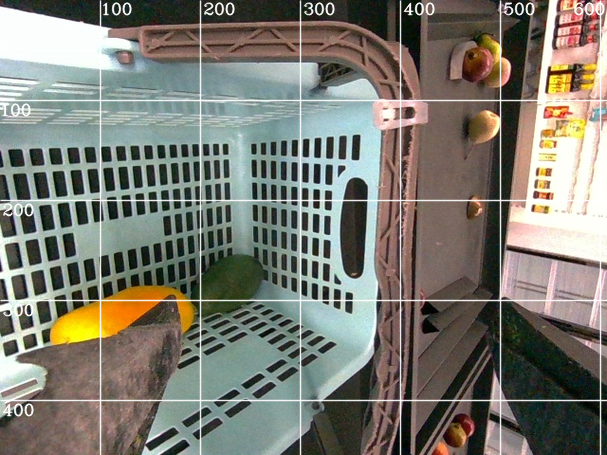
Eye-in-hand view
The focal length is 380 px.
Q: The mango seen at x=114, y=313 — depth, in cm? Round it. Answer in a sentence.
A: The distance from the camera to the mango seen at x=114, y=313 comes out to 34cm.
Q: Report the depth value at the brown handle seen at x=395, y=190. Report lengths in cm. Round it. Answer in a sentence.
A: From where the picture was taken, the brown handle seen at x=395, y=190 is about 16cm away.
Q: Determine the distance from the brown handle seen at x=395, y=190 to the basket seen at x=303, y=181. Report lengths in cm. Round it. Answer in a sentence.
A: The Euclidean distance from the brown handle seen at x=395, y=190 to the basket seen at x=303, y=181 measures 26cm.
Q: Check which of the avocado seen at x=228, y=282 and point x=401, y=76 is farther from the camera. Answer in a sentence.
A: Of the avocado seen at x=228, y=282 and point x=401, y=76, the one with the larger depth is the avocado seen at x=228, y=282.
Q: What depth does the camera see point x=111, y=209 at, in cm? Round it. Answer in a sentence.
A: Point x=111, y=209 has a depth from the camera of 36cm.
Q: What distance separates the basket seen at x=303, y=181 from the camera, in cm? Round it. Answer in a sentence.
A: The estimated depth of the basket seen at x=303, y=181 from the camera is 41cm.
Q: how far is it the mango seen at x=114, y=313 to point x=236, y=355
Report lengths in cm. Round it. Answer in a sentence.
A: Point x=236, y=355 lies at a distance from the mango seen at x=114, y=313 of about 12cm.
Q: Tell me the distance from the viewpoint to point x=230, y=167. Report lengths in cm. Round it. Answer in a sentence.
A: In this image, the depth of point x=230, y=167 is roughly 45cm.
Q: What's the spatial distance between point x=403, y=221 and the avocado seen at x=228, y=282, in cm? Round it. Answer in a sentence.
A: The segment joining point x=403, y=221 and the avocado seen at x=228, y=282 has a length of 30cm.
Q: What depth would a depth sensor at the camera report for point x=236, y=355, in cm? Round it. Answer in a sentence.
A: Relative to the camera, point x=236, y=355 sits at a depth of 38cm.
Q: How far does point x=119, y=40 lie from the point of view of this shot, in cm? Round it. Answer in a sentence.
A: Point x=119, y=40 is at a depth of 15cm.
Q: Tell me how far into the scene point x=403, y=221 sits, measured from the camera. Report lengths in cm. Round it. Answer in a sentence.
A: The depth of point x=403, y=221 is 16cm.
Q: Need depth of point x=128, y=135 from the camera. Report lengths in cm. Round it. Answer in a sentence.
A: Seen from the camera, point x=128, y=135 lies at a depth of 36cm.
